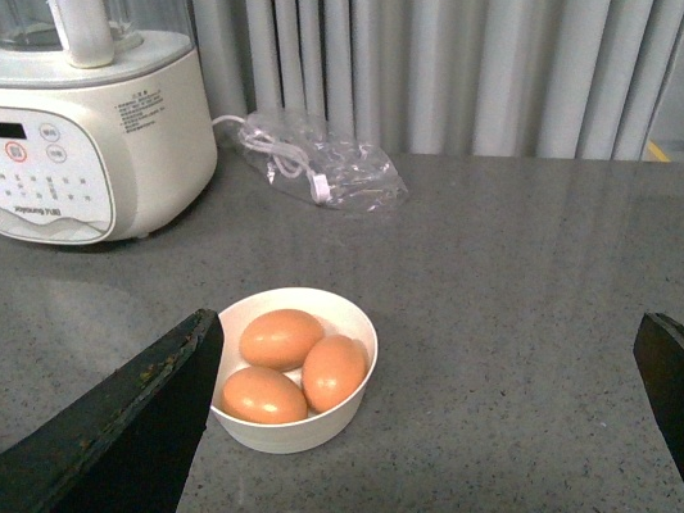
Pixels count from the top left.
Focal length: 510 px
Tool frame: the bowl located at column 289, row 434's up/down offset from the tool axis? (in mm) 187 mm down
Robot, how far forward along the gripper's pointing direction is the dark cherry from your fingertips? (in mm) no dark cherry in view
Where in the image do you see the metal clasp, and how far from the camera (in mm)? not in the image
